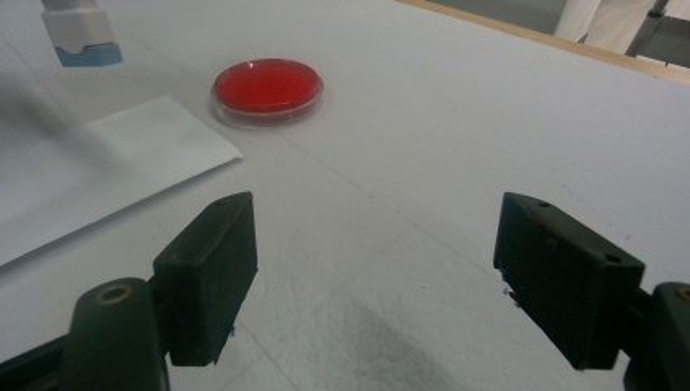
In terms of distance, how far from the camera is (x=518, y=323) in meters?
0.142

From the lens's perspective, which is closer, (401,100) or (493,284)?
(493,284)

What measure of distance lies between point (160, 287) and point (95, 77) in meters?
0.299

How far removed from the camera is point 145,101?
0.262m

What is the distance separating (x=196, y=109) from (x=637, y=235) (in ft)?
0.916

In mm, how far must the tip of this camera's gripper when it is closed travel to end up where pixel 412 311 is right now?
56

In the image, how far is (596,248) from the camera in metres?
0.067

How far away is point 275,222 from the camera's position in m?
0.179

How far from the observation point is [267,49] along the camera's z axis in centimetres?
33.6

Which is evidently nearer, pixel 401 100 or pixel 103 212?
pixel 103 212

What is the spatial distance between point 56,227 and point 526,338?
0.218 meters

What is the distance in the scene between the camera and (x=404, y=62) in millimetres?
319

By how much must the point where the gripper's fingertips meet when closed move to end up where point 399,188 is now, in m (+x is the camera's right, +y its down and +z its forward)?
(0.022, -0.010, 0.087)

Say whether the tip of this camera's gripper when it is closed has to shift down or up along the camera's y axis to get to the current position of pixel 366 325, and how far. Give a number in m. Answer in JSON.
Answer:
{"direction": "down", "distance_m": 0.045}

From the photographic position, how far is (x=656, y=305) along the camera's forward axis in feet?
0.198

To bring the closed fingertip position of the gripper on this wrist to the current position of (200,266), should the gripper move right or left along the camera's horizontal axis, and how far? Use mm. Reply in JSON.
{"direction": "left", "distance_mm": 36}

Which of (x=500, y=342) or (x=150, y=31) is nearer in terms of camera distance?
(x=500, y=342)

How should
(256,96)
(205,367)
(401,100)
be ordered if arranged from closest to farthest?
(205,367), (256,96), (401,100)

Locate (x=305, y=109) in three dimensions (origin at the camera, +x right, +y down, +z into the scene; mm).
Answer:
(-27, -59, 246)

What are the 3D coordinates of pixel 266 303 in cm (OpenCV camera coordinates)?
(-3.3, 4.5, 14.6)

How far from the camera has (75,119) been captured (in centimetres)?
24.3

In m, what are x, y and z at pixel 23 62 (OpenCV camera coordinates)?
(-0.274, -0.113, 0.301)

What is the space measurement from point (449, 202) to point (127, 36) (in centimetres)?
35.3

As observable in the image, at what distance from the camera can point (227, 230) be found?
0.261 ft

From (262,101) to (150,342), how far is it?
204 mm

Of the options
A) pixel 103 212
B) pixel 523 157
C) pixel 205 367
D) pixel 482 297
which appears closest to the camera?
pixel 205 367

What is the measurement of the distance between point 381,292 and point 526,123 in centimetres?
17.8
